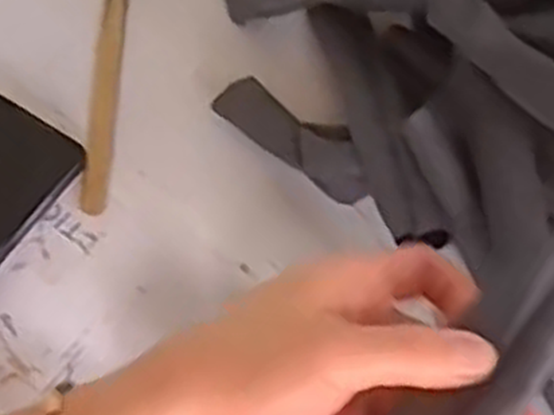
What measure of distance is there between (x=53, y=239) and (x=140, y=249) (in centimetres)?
4.8

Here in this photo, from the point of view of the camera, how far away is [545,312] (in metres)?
0.332

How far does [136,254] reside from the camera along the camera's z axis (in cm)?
53.4

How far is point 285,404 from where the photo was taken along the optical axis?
318 mm

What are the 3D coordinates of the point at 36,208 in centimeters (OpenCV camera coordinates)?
(-13.4, 0.1, 52.7)

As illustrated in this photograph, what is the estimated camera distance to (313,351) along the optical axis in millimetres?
316

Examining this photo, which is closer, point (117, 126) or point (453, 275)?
point (453, 275)

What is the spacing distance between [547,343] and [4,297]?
1.003 feet

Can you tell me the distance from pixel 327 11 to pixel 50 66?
0.592ft

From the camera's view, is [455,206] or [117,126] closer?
[455,206]

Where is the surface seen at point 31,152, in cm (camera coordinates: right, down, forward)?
(-13.9, -3.1, 53.7)

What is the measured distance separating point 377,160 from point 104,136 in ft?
0.527

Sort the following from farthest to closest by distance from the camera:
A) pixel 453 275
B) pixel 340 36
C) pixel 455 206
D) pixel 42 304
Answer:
pixel 340 36
pixel 42 304
pixel 455 206
pixel 453 275

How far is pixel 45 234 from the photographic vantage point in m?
0.525

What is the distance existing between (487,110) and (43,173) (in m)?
0.248

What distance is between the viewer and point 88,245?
1.742 ft

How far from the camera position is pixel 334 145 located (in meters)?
0.516

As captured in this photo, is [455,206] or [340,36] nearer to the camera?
[455,206]

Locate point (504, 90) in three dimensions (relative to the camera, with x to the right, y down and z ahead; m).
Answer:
(0.112, -0.057, 0.461)

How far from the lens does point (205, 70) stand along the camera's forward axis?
0.577m

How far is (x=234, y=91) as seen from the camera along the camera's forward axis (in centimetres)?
55.0

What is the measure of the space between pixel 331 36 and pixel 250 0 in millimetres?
54

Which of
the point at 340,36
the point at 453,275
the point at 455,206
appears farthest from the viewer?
the point at 340,36
